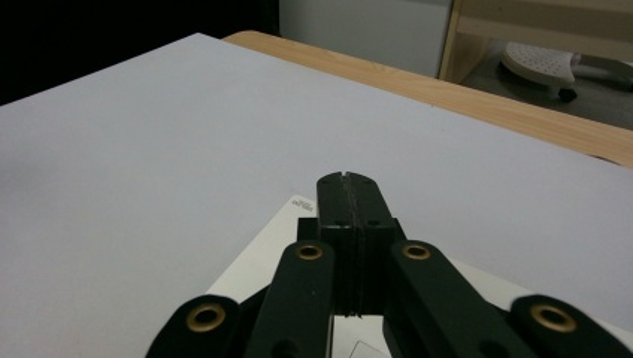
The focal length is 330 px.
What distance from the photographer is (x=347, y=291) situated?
0.081m

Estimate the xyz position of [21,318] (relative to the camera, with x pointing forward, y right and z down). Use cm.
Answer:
(18.4, -16.8, 8.0)

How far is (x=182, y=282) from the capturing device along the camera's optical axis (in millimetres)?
195

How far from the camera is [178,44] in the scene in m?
0.499

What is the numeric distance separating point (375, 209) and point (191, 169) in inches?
8.87

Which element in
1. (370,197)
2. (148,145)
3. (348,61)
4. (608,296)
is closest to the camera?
(370,197)

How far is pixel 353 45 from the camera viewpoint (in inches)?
61.55

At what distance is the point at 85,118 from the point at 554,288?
436 mm

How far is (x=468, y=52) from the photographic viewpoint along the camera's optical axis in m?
1.522

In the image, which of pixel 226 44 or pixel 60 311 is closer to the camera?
pixel 60 311

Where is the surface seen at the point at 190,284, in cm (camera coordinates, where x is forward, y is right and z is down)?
(19.4, -7.5, 6.3)

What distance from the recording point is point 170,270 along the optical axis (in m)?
0.202

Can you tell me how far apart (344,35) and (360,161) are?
1464mm

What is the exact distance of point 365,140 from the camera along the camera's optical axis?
290 millimetres

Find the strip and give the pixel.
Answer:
(279,246)

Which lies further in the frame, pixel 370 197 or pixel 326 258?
pixel 370 197

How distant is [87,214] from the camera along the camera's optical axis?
242mm

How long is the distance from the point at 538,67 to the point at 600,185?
5.209 feet
